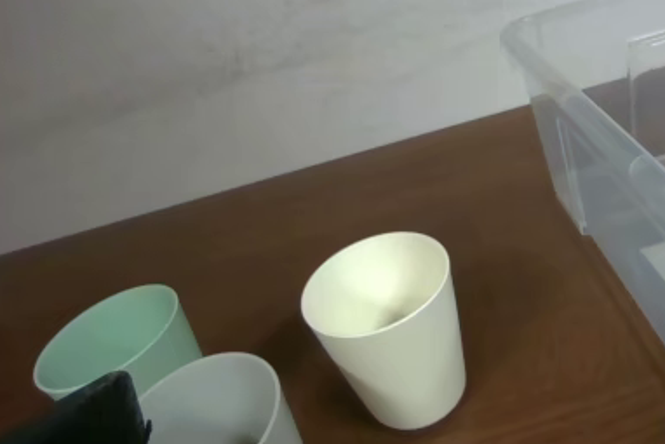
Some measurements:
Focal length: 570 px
Please estimate the real-world length of the white plastic cup located at (x=378, y=312), taking its longest visible dimension.
1: 53 millimetres
2: 100 millimetres
2: 100 millimetres
